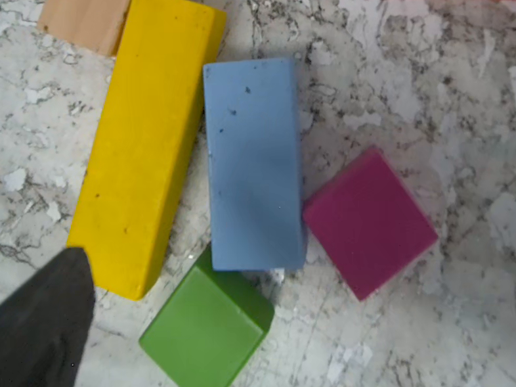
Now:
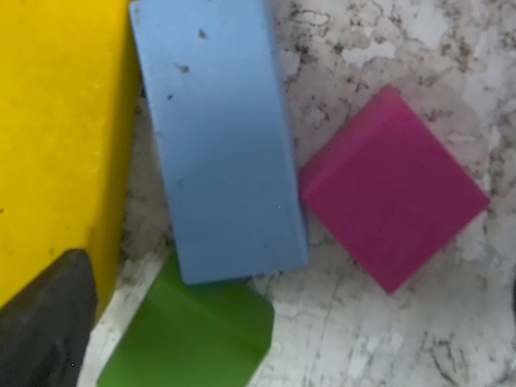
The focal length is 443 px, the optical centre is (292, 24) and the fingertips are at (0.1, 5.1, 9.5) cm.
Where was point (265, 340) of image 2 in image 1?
[265, 326]
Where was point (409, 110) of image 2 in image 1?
[387, 166]
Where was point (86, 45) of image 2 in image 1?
[172, 89]
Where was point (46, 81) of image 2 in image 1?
[142, 110]
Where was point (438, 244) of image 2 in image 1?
[401, 266]
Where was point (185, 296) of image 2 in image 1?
[211, 282]
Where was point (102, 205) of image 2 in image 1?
[164, 203]
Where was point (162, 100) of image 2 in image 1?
[216, 132]
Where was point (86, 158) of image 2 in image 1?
[160, 166]
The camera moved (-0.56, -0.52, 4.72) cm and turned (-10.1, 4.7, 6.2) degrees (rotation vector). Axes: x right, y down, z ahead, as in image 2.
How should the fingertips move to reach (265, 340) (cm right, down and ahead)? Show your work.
In image 1: (265, 326)
Lens distortion: small
With the camera's turn undone = (265, 326) rotated by (10.1, -4.7, -6.2) degrees = (259, 227)
Shift in y = 227 − 340 = -113 px
Pixels from centre = 227 − 24 = 203 px
Depth = (focal length × move down − pixels from centre × move ahead) ÷ shift = (443 × (-0.52) − 203 × 4.72) ÷ (-113) = (-230.36 − 958.16) ÷ (-113) = -1188.52 ÷ (-113) = 10.5 cm
Right of the camera ≈ -0.7 cm
Down from the camera ≈ 7.0 cm
Offset = (right, down, depth) − fingertips = (-0.7, 7.0, 10.5) − (0.1, 5.1, 9.5) = (-0.8, 1.9, 1.0) cm
Is that point where the fingertips would close? no
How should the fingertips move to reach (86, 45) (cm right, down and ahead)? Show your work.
In image 1: (172, 89)
Lens distortion: small
With the camera's turn undone = (172, 89) rotated by (10.1, -4.7, -6.2) degrees = (138, 26)
Shift in x = 138 − 86 = 52 px
Pixels from centre = 138 − 292 = -154 px
Depth = (focal length × move right − pixels from centre × move ahead) ÷ shift = (443 × (-0.56) − (-154) × 4.72) ÷ 52 = (-248.08 − (-726.88)) ÷ 52 = 478.8 ÷ 52 = 9.2 cm
Right of the camera = (x − centre x) × depth ÷ focal length = (86 − 292) × 9.2 ÷ 443 = -4.3 cm
Down from the camera = (y − centre y) × depth ÷ focal length = (45 − 24) × 9.2 ÷ 443 = 0.4 cm
Offset = (right, down, depth) − fingertips = (-4.3, 0.4, 9.2) − (0.1, 5.1, 9.5) = (-4.4, -4.7, -0.3) cm
Is that point where the fingertips would close? no
